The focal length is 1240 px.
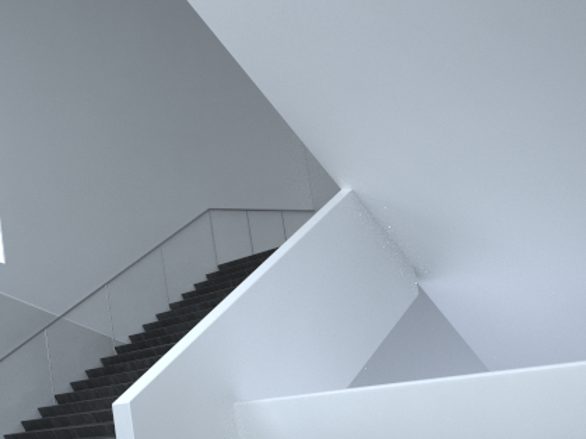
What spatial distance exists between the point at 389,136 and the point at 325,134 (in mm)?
1207

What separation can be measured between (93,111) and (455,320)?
7.34 m

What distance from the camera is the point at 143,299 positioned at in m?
22.0

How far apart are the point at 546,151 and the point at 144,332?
31.0 ft

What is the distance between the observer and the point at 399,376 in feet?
80.9

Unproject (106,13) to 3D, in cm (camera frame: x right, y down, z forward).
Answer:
(-343, -382, 2269)

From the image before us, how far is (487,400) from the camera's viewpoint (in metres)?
10.6

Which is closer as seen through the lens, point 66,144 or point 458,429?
point 458,429

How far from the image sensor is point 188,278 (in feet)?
75.5

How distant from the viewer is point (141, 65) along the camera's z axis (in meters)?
23.2

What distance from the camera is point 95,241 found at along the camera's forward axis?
21318 millimetres

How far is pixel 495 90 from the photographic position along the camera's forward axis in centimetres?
1306

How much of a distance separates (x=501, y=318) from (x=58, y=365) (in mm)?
7100

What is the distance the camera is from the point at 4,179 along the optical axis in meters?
20.0

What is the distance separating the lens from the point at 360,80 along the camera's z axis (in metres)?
14.4

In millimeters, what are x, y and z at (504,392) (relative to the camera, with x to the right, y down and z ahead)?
(1715, 1415, 10438)

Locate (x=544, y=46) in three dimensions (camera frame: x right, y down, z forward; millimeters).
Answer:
(2337, -1619, 11924)

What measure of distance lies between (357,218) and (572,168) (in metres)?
4.22

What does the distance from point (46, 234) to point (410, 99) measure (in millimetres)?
8445
